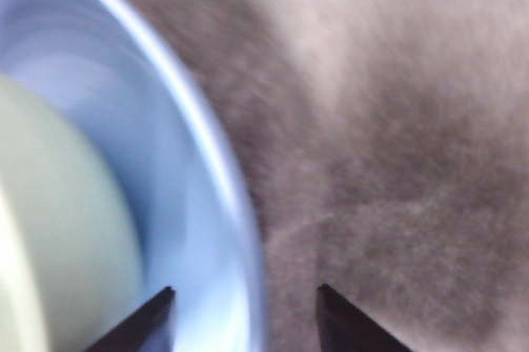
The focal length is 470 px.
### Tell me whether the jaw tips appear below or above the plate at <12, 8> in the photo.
Below.

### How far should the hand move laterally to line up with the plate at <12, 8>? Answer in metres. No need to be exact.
Left by 0.08m.

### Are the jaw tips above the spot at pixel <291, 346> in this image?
Yes.

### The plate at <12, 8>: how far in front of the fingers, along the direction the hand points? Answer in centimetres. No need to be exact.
Around 7cm.

